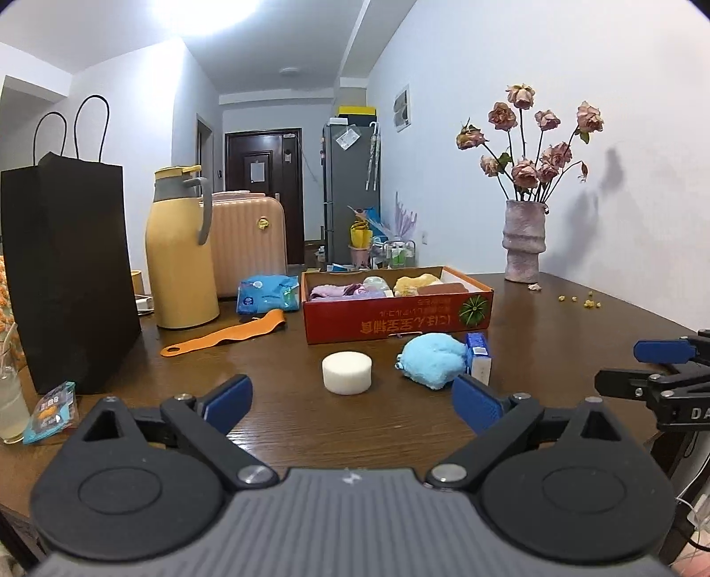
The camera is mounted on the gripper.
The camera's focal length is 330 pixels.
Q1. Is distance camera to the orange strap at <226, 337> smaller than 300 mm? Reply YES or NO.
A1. NO.

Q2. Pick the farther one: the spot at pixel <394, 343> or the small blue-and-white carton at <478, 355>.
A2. Farther: the spot at pixel <394, 343>

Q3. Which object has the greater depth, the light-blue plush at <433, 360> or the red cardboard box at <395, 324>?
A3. The red cardboard box is the farther one.

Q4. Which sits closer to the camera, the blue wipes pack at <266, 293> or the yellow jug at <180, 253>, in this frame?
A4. The yellow jug is in front.

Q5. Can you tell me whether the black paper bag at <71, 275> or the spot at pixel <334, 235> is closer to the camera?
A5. The black paper bag at <71, 275> is closer.

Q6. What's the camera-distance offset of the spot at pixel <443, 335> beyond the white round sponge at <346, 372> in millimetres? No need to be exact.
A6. 59 mm more distance.

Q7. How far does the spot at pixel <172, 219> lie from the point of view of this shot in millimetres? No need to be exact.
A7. Around 529 mm.

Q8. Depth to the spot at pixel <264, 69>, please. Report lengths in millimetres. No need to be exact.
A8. It's about 3294 mm away.

